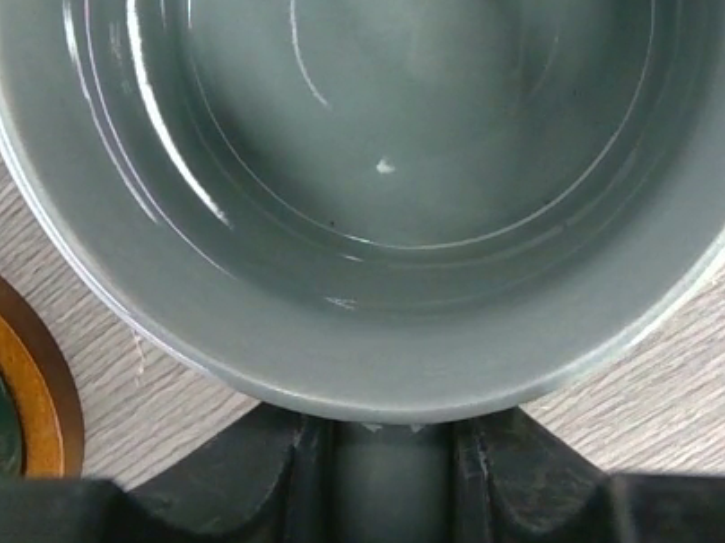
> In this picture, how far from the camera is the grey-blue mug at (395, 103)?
Approximately 5.5in.
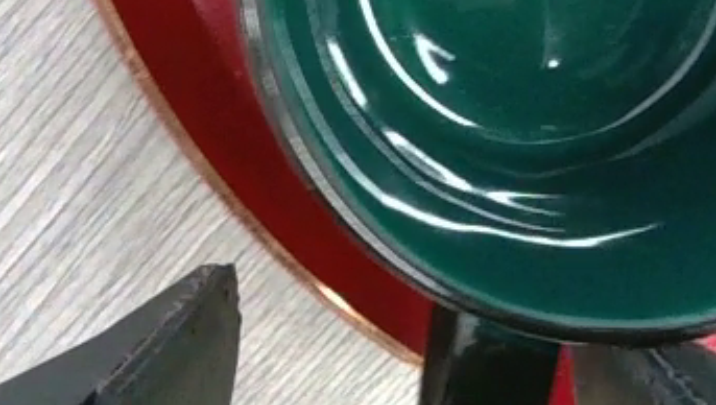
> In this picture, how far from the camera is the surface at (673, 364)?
Approximately 3.9in.
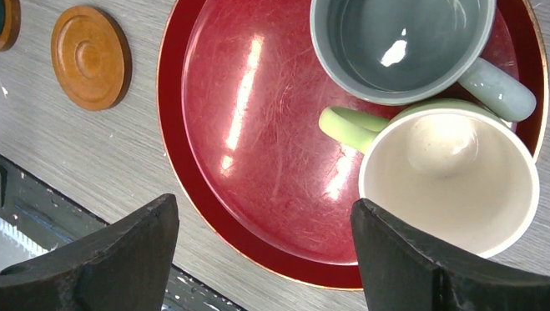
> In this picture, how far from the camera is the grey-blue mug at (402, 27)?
Approximately 10.0in.
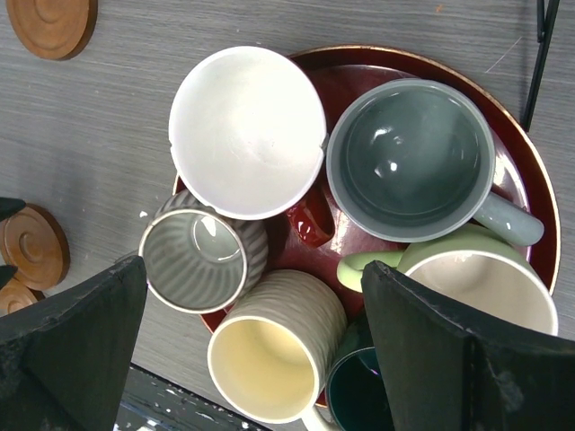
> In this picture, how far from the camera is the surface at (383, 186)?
Approximately 12.2in.
